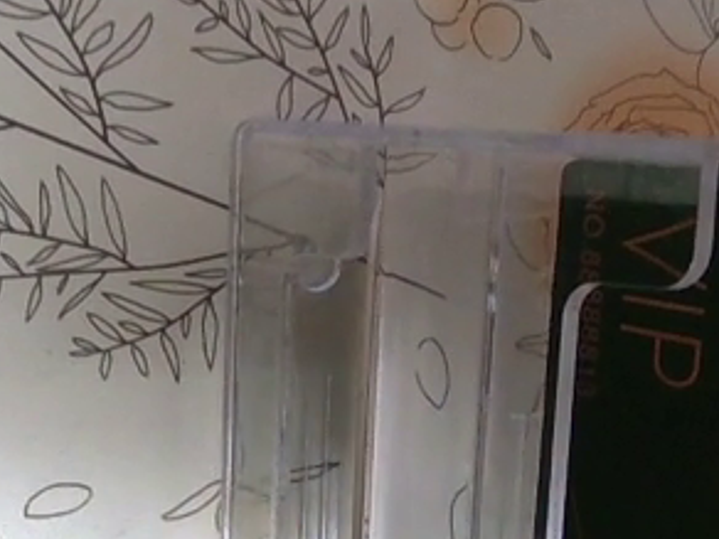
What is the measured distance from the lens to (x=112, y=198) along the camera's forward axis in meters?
0.12

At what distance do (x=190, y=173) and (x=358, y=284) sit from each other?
28 millimetres

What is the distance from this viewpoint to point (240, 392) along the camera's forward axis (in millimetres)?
129

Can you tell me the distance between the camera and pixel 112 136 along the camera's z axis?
0.388 feet

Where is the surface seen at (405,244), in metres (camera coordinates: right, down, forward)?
(0.006, -0.004, 0.135)

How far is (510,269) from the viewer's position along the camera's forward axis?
131mm

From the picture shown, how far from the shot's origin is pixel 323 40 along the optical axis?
0.13m

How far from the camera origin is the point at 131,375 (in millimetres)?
124

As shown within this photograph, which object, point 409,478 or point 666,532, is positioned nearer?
point 666,532

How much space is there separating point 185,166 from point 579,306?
5.2 centimetres

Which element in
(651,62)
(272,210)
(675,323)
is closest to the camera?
(675,323)

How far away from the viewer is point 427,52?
0.435ft

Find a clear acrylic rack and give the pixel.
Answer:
[289,358]

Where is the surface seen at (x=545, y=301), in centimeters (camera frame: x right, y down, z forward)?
(2.3, 0.4, 11.8)

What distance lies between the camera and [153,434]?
0.415 ft

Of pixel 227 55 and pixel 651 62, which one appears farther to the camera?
pixel 651 62

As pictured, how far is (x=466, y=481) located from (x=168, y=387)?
0.157ft
